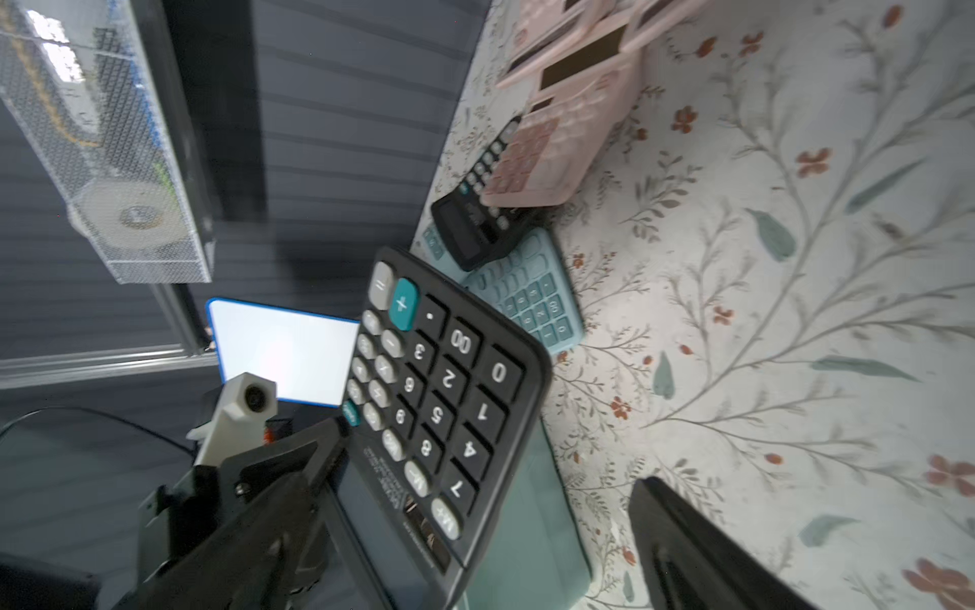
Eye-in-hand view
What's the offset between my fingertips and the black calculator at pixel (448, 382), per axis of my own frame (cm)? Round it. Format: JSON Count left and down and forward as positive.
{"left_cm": 1, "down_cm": 0, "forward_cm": 4}
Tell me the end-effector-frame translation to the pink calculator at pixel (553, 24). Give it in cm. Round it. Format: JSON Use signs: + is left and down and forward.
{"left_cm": -7, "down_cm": -16, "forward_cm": 32}
